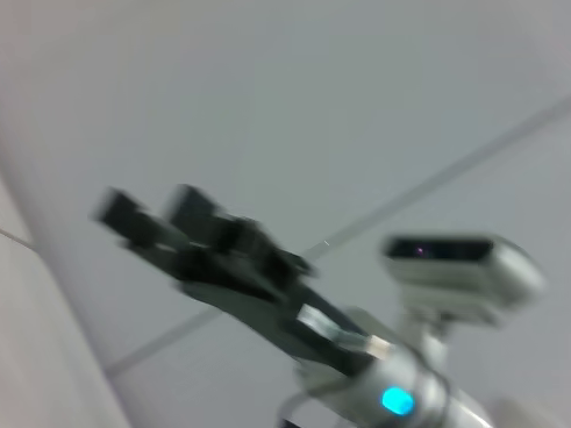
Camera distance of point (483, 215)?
approx. 31.1 in
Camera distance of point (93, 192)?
approx. 32.3 in
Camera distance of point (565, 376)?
approx. 29.5 in
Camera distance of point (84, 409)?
approx. 24.6 in
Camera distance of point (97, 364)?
approx. 29.1 in
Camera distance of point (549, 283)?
approx. 30.4 in
